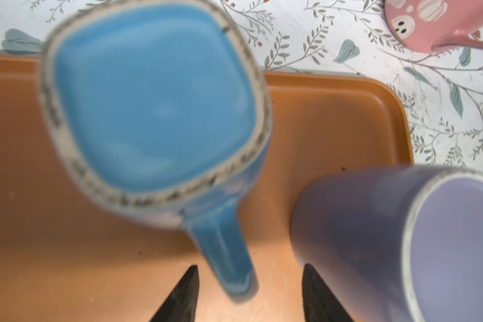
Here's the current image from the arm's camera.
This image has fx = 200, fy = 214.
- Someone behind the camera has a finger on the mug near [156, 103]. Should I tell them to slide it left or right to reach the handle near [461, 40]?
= right
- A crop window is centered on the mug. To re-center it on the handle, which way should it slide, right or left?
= right
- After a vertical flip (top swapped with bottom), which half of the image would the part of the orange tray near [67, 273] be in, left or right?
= left
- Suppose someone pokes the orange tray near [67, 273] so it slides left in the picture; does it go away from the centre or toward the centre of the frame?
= away from the centre
